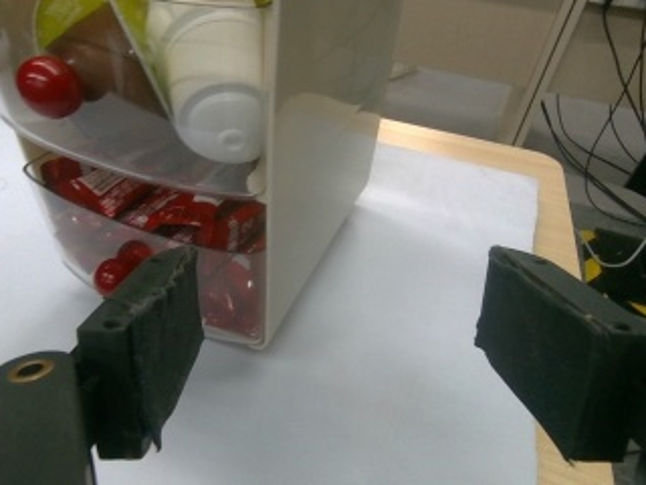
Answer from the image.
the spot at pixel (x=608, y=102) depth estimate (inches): 52.8
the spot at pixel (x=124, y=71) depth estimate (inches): 5.3
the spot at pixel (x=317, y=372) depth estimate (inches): 8.6
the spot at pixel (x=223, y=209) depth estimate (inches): 6.9
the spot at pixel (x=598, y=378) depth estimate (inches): 2.7
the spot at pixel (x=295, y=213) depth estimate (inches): 7.0
